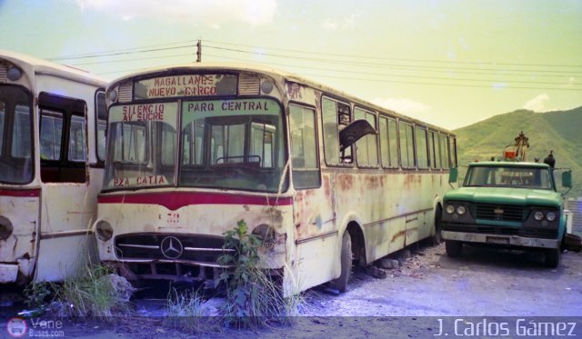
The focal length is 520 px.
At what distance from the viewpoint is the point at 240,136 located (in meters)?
5.99

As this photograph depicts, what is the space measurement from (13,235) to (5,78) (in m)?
1.89

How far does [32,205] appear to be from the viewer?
20.1ft

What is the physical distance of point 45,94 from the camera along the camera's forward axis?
6.62m

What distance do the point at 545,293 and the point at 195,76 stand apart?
6.25 metres

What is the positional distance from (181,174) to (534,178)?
27.4 feet

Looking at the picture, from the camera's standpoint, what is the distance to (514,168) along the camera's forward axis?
37.4ft

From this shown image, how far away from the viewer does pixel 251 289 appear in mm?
5543

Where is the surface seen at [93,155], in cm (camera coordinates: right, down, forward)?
(-277, -19, 728)

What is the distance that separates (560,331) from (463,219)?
14.1 feet

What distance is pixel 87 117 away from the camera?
7.35 meters

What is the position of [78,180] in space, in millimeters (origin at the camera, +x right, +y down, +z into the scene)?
(-2953, 152, 7238)

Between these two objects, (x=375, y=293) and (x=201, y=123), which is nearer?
(x=201, y=123)

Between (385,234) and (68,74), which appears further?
(385,234)

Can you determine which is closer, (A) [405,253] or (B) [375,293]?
(B) [375,293]

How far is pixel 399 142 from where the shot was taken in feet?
35.3

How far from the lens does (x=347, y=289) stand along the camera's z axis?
789 centimetres

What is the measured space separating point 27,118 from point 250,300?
3.48m

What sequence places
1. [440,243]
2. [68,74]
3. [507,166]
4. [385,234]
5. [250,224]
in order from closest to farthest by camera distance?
1. [250,224]
2. [68,74]
3. [385,234]
4. [507,166]
5. [440,243]

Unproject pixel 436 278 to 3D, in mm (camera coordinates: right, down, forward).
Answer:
(2554, 1910, 9109)

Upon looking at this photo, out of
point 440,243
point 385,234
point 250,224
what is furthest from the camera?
point 440,243

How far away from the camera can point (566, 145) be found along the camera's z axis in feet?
119

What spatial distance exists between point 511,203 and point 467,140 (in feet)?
111
